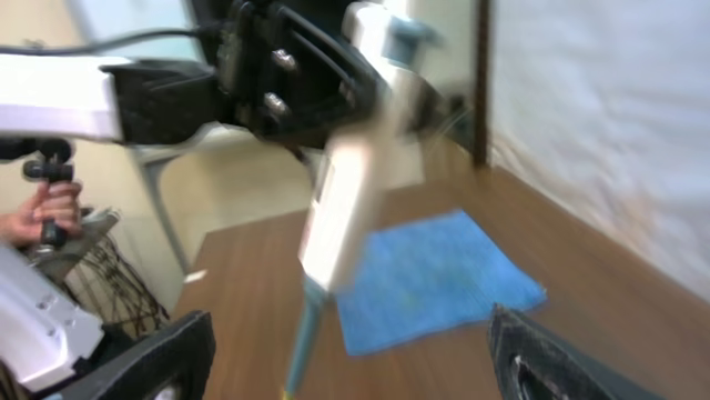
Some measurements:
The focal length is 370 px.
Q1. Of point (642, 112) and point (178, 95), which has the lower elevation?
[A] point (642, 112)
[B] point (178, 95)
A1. A

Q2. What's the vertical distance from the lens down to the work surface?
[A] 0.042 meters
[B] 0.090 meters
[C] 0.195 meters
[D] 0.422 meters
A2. D

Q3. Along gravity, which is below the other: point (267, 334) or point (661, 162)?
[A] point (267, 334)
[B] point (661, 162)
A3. A

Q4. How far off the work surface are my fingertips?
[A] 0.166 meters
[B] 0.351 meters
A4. B

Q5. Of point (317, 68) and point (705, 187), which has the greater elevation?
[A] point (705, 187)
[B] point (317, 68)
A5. B

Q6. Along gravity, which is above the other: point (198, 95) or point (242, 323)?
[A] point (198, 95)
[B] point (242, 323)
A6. A

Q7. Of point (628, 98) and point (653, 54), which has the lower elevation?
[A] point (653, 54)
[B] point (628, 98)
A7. B

